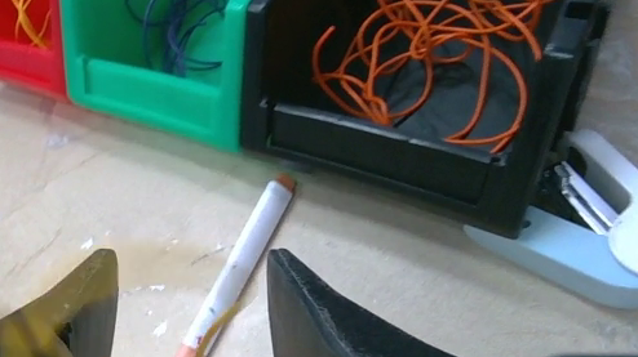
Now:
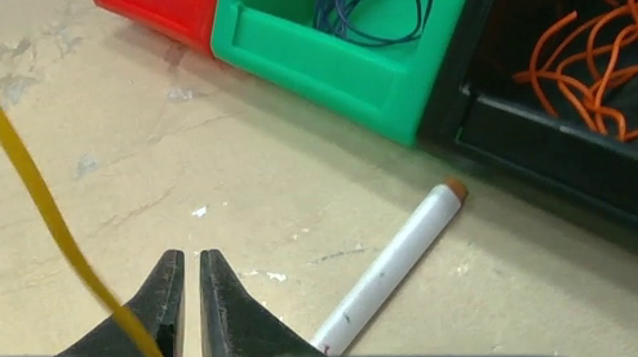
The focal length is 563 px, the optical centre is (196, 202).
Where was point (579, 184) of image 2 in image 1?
[360, 164]
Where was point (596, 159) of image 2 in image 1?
[364, 142]
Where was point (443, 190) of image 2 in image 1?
[273, 185]
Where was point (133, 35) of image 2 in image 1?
[9, 93]
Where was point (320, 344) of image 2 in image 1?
[193, 337]
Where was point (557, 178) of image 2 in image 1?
[344, 161]
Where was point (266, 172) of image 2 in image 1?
[138, 197]
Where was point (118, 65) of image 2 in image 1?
out of view
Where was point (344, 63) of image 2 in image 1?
[173, 95]
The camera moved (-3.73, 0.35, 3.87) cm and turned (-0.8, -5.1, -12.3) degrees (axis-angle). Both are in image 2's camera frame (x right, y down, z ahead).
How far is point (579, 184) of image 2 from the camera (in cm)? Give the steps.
In image 1: (360, 164)
Lens distortion: small
Corrected for the turn = (360, 164) rotated by (0.8, 5.1, 12.3) degrees = (421, 197)
Disparity in x = 421 - 579 = -158 px
Pixels from centre = 421 - 196 = 225 px
Depth = (focal length * move right - pixels from centre * move ahead) / disparity = (563 * (-3.73) - 225 * 3.87) / (-158) = (-2099.99 - 870.75) / (-158) = -2970.74 / (-158) = 18.8 cm
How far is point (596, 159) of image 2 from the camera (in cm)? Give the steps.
In image 1: (364, 142)
Lens distortion: small
Corrected for the turn = (364, 142) rotated by (0.8, 5.1, 12.3) degrees = (430, 176)
Disparity in x = 430 - 596 = -166 px
Pixels from centre = 430 - 196 = 234 px
Depth = (focal length * move right - pixels from centre * move ahead) / disparity = (563 * (-3.73) - 234 * 3.87) / (-166) = (-2099.99 - 905.58) / (-166) = -3005.57 / (-166) = 18.1 cm
